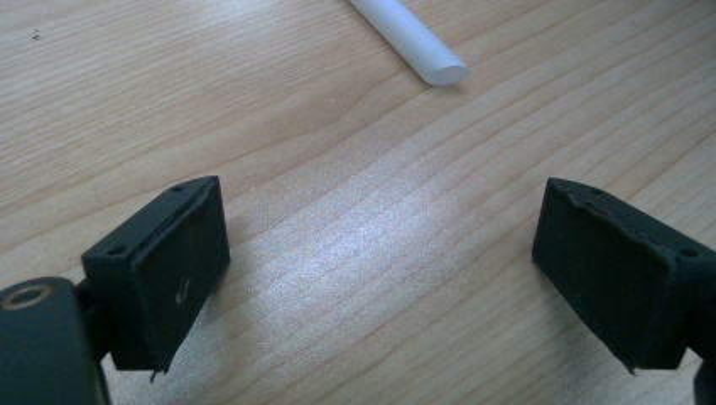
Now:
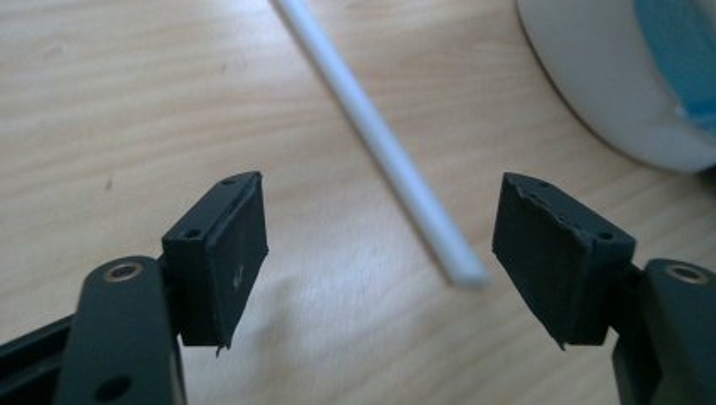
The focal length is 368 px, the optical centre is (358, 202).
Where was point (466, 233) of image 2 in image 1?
[444, 40]
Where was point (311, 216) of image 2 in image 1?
[269, 42]
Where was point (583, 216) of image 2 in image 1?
on the gripper
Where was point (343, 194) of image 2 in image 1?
[302, 19]
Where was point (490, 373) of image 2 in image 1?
[483, 163]
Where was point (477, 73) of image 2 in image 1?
out of view
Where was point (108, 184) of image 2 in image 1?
[36, 37]
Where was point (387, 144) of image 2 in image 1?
out of view
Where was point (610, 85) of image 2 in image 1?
out of view
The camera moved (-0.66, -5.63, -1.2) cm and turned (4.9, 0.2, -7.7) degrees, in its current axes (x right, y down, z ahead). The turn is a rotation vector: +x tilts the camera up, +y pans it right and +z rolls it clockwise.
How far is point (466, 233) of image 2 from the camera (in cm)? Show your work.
Match in image 1: (444, 40)
Lens distortion: small
With the camera's turn undone = (444, 40) rotated by (-4.9, -0.2, 7.7) degrees = (458, 89)
Shift in y = 89 - 233 = -144 px
Pixels from centre = 89 - 202 = -113 px
Depth = (focal length * move down - pixels from centre * move ahead) / shift = (368 * (-5.63) - (-113) * (-1.2)) / (-144) = (-2071.84 - 135.6) / (-144) = -2207.44 / (-144) = 15.3 cm
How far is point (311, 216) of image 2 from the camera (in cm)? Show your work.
Match in image 1: (269, 42)
Lens distortion: small
With the camera's turn undone = (269, 42) rotated by (-4.9, -0.2, 7.7) degrees = (290, 68)
Shift in y = 68 - 216 = -148 px
Pixels from centre = 68 - 202 = -134 px
Depth = (focal length * move down - pixels from centre * move ahead) / shift = (368 * (-5.63) - (-134) * (-1.2)) / (-148) = (-2071.84 - 160.8) / (-148) = -2232.64 / (-148) = 15.1 cm
